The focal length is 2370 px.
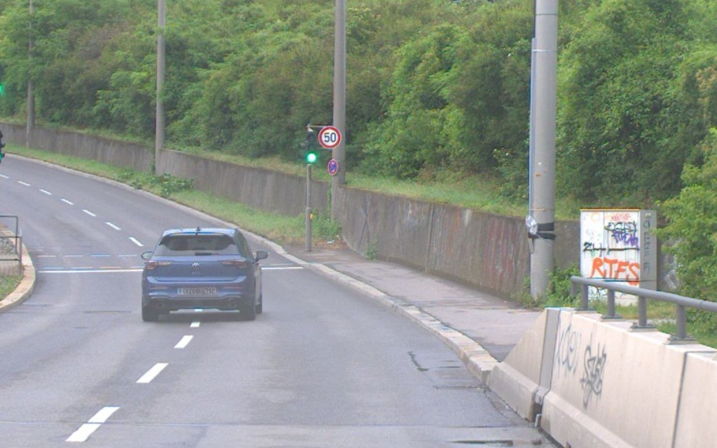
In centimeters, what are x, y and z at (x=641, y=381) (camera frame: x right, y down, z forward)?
(166, 91, 1385)

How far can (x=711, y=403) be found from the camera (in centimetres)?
1150

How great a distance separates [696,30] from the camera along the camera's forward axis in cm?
3988

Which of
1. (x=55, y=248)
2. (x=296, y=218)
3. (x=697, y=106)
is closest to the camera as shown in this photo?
(x=697, y=106)

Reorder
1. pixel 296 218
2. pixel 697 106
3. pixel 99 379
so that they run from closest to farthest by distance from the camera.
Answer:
pixel 99 379, pixel 697 106, pixel 296 218

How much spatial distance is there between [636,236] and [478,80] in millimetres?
13711

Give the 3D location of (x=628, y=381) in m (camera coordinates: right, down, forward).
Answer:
(1.66, 0.96, 14.59)

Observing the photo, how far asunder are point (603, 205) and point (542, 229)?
5.87 ft

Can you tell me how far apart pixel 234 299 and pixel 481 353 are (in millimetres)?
9533

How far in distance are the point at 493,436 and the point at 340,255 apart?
138 feet

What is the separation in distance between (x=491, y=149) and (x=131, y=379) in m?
32.1

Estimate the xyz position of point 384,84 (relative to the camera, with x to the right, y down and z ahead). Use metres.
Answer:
(0.74, -3.91, 66.53)

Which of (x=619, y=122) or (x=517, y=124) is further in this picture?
(x=517, y=124)

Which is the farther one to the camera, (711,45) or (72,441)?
(711,45)

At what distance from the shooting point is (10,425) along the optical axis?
57.5 ft

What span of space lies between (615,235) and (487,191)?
11.4 meters

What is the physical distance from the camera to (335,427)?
1778cm

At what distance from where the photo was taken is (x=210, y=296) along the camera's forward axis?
35424mm

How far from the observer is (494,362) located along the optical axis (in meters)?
24.7

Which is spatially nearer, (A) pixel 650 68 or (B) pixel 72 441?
(B) pixel 72 441

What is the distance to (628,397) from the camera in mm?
14374

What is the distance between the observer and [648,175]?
41200 millimetres

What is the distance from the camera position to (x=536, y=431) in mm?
17499
